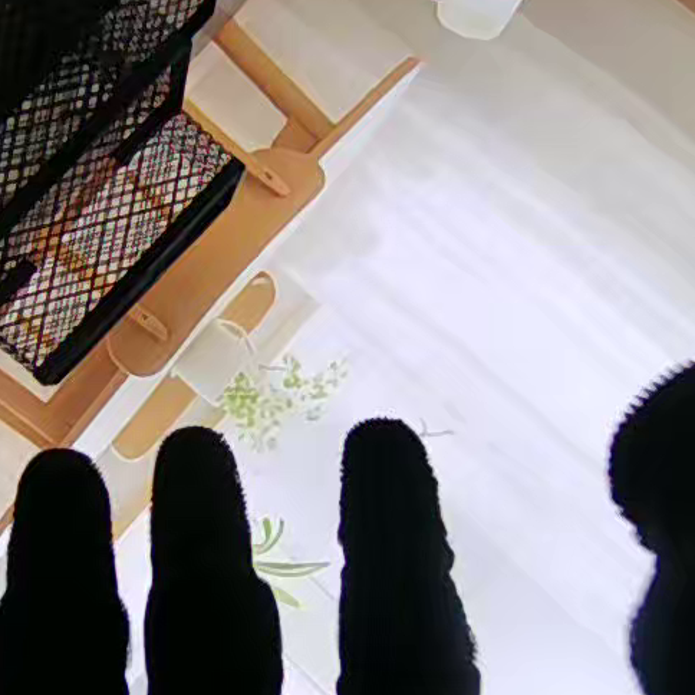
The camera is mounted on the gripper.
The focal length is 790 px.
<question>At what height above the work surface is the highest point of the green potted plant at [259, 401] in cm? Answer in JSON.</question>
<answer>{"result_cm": 20.1}</answer>
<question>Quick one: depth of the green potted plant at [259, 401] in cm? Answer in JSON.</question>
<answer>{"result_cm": 48.1}</answer>
